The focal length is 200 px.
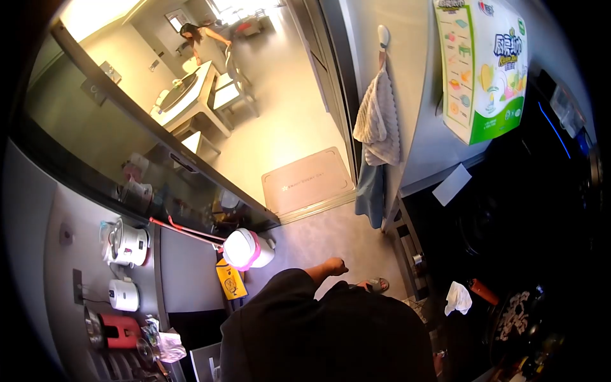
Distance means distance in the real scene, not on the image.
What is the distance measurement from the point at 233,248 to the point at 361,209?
0.879 m

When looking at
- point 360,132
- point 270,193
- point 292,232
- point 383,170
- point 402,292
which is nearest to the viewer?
point 360,132

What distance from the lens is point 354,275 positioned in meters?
1.316

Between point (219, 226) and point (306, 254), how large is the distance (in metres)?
0.803

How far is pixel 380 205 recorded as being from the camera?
37.18 inches

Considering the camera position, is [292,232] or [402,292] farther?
[292,232]

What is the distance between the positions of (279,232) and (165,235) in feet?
2.998

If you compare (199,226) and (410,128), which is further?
(199,226)

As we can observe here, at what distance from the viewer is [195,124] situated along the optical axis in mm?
2151

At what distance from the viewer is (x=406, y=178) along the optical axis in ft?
2.157

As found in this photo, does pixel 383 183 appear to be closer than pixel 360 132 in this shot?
No

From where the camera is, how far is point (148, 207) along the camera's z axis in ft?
3.493

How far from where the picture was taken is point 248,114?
236.4cm

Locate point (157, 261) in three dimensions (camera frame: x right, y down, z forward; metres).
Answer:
(-0.922, 0.434, 0.938)

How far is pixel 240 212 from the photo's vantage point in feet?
5.396

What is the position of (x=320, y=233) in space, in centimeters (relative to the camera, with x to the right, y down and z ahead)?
(14.1, 31.3, 150.8)

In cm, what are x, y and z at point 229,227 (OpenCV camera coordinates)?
(-64.8, 30.3, 163.7)

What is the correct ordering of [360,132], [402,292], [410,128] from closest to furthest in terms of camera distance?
[410,128] → [360,132] → [402,292]

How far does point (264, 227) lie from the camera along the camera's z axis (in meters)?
1.621

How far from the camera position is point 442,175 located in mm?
632

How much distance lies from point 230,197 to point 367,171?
118.9cm

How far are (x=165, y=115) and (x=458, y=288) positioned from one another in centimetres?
270.1

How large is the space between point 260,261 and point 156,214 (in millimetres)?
903
